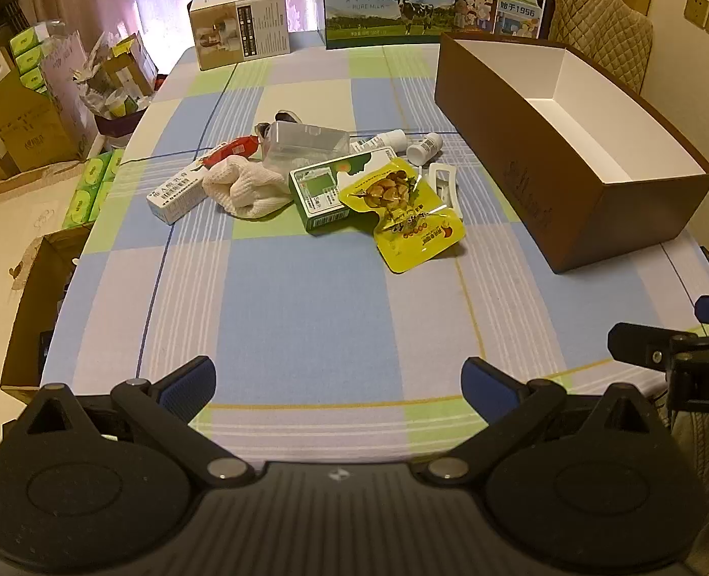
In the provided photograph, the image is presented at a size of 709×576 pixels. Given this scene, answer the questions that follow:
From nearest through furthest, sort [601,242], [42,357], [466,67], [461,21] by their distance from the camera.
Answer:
1. [601,242]
2. [466,67]
3. [42,357]
4. [461,21]

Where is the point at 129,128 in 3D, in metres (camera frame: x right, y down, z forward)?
(-0.715, -0.503, 0.974)

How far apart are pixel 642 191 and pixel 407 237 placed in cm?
23.1

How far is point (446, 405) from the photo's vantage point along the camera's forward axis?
0.271 metres

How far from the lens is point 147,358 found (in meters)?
0.287

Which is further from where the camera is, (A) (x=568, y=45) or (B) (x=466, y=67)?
(A) (x=568, y=45)

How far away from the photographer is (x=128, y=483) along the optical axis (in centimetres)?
5.0

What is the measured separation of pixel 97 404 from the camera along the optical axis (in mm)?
77

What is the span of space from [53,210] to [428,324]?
1033 millimetres

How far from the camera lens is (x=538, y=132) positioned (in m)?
0.305

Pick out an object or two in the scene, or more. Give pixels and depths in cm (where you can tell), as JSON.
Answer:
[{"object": "white product box", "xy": [239, 27], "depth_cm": 54.8}, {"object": "white clip", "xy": [443, 186], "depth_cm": 37.3}, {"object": "white cloth", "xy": [243, 186], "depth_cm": 34.8}, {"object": "checked tablecloth", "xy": [298, 301], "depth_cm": 32.3}, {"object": "clear plastic box", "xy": [306, 140]}, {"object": "small white bottle", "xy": [425, 145], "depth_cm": 41.3}]

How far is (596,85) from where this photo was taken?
0.429 metres

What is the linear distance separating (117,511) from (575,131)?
654 millimetres

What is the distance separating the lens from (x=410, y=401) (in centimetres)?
27.3

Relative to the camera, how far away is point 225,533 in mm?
45

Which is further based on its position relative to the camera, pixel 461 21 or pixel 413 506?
pixel 461 21

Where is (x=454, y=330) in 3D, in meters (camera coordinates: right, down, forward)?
(0.084, 0.035, 0.307)

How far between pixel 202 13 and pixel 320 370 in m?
0.635
